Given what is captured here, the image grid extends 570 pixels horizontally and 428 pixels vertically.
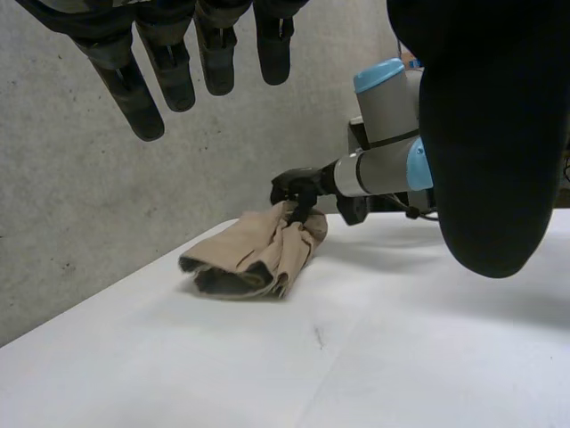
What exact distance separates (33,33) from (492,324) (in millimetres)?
830

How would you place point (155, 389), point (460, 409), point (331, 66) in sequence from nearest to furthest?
point (460, 409) → point (155, 389) → point (331, 66)

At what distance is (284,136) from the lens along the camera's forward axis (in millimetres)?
1262

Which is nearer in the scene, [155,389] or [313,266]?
[155,389]

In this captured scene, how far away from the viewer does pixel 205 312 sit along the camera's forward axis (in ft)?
1.69

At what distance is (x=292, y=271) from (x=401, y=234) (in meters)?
0.23

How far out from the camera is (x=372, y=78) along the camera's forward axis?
1.430ft

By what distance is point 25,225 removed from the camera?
598mm

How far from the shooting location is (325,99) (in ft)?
5.03

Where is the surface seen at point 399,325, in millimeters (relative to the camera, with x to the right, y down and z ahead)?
(128, 122, 393)

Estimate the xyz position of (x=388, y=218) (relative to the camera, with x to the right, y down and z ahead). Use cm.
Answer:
(21.1, 0.2, 71.6)

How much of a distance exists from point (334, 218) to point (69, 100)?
584 mm

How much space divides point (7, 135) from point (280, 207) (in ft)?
1.55

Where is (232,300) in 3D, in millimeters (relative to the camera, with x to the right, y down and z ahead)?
(-81, 127, 534)

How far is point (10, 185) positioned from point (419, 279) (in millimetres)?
667

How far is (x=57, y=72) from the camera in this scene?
64.3 cm

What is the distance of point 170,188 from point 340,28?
1294 mm

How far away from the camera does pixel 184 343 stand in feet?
1.47

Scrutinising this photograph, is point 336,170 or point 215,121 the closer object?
point 336,170

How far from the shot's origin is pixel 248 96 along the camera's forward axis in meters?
1.10

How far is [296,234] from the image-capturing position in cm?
56.8

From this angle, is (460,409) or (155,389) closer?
(460,409)

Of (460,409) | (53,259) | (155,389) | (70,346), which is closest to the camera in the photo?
(460,409)
